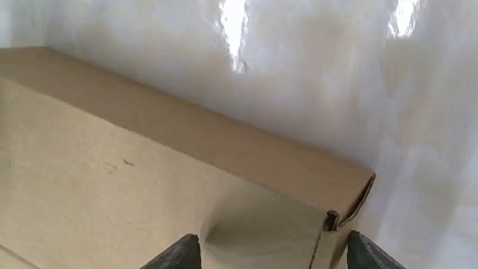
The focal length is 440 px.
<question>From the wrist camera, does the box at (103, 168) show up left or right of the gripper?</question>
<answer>Left</answer>
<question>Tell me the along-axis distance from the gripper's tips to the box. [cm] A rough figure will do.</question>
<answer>3 cm</answer>
